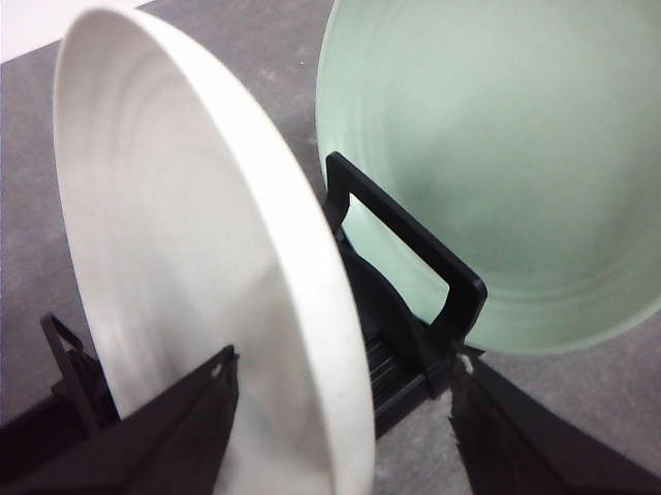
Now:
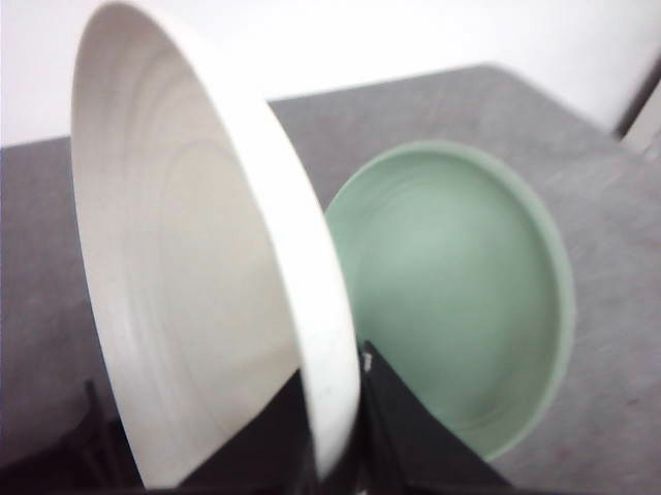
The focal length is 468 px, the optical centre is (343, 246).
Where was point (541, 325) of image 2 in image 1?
out of view
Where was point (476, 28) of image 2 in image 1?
out of view
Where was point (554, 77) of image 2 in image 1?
out of view
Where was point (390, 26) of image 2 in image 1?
out of view
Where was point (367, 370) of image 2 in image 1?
on the gripper
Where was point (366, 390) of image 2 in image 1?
on the gripper
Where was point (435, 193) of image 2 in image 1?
out of view
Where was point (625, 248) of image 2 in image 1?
out of view
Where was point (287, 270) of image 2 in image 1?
moved
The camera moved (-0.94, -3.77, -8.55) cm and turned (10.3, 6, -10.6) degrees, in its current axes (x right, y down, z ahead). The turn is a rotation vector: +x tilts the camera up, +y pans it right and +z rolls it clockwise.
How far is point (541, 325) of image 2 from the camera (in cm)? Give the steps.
Match in image 1: out of view, so can't triangulate
Depth by eye ~ 26.3 cm
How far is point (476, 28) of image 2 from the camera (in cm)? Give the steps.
Match in image 1: out of view, so can't triangulate
Depth by eye ~ 79.6 cm
